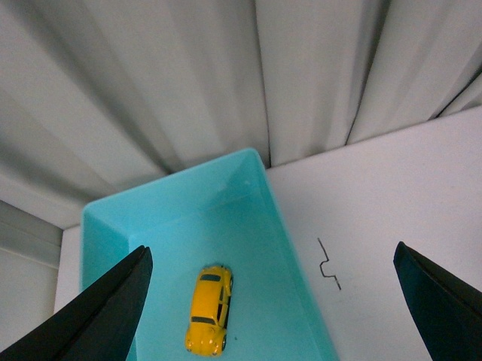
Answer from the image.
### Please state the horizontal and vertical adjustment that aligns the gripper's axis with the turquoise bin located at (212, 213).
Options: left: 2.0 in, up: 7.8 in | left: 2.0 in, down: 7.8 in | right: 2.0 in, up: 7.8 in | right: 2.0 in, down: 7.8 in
left: 2.0 in, down: 7.8 in

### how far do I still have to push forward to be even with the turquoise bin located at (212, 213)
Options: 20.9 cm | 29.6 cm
29.6 cm

